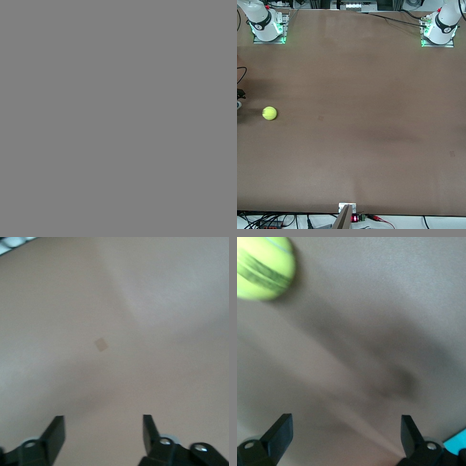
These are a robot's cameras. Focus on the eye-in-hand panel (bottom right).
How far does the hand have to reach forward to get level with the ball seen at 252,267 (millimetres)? about 5 mm
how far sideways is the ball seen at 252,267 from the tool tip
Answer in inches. left 3.1 in
